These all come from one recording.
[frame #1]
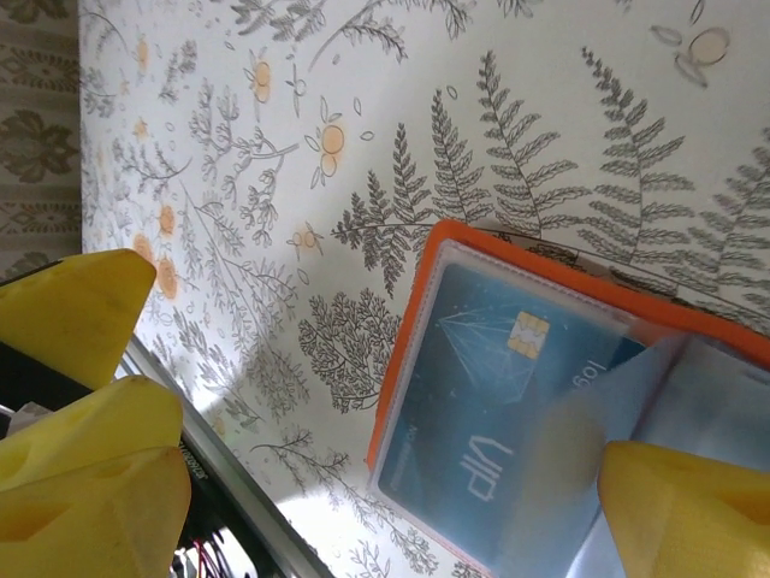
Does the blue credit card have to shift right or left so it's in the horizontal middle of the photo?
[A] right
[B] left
[B] left

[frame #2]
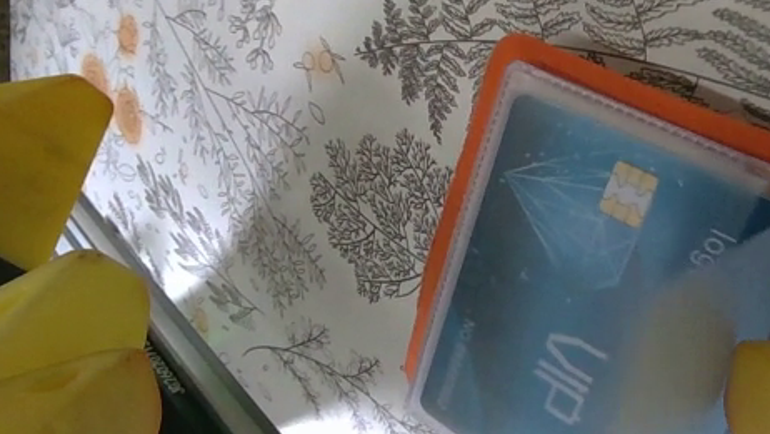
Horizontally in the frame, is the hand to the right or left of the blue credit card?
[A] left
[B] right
[A] left

